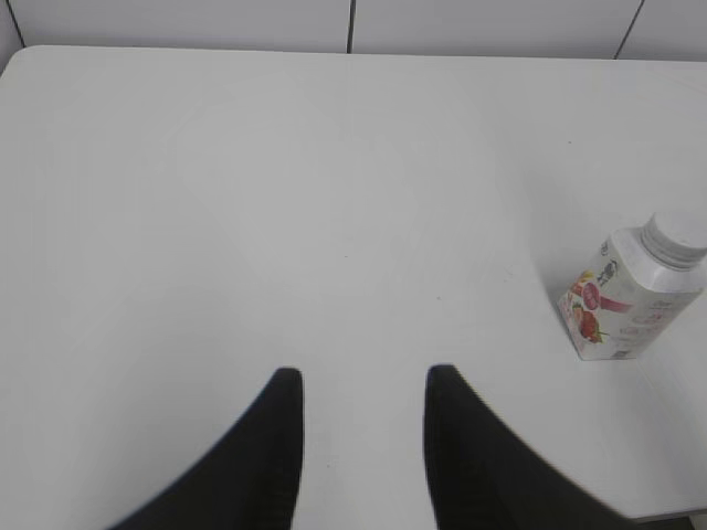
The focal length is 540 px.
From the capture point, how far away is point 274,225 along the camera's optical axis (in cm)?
48.2

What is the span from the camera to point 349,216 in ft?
1.63

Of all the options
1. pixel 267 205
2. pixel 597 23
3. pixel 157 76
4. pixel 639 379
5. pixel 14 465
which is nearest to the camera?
pixel 14 465

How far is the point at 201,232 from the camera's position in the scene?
0.47 meters

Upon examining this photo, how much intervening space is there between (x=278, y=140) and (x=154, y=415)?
1.005 feet

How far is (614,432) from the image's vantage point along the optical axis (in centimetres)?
37.8

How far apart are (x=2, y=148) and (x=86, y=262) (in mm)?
181

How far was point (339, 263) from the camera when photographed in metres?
0.46

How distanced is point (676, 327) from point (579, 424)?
0.14 metres

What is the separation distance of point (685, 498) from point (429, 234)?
0.27 meters

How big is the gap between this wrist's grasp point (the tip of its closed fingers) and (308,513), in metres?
0.24

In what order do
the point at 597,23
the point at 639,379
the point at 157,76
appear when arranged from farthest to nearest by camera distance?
the point at 597,23
the point at 157,76
the point at 639,379

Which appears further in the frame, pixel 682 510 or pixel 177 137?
pixel 177 137

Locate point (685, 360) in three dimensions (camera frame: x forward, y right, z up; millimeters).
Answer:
(422, 256, -88)

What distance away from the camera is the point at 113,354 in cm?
38.6

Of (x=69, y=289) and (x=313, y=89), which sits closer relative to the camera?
(x=69, y=289)

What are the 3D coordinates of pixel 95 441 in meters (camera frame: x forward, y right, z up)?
(0.345, -0.162, -0.122)

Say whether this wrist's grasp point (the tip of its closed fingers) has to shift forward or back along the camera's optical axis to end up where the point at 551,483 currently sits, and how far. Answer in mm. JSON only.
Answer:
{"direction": "back", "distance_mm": 44}

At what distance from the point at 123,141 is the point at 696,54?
77.1 cm

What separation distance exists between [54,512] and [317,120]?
422 mm

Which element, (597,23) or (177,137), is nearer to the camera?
(177,137)

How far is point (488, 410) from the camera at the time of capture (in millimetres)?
97

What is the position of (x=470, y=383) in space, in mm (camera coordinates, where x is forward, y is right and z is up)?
(393, 84, -99)

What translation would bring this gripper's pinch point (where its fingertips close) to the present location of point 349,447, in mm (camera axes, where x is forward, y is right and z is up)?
(235, -5, -95)

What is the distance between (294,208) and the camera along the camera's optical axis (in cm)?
49.9

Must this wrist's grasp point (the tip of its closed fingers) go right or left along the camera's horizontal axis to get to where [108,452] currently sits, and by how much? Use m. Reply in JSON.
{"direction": "left", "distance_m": 0.155}

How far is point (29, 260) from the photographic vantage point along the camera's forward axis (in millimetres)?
436
